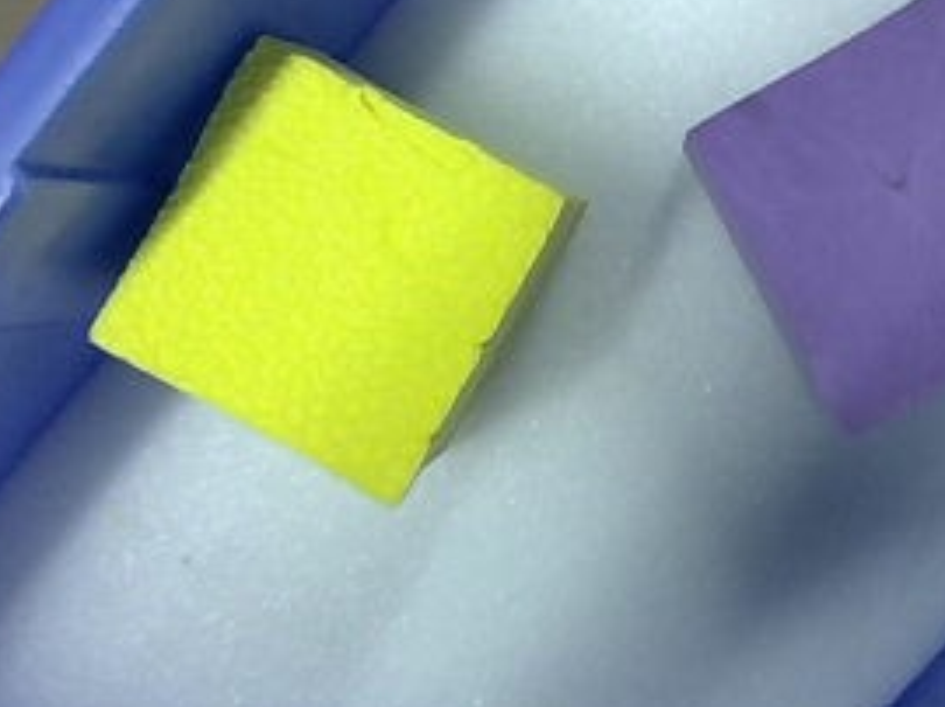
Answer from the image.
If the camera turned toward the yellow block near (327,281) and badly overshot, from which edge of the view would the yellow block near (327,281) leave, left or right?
right
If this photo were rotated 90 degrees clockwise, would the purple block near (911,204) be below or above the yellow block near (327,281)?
below
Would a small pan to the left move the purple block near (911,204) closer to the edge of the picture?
yes
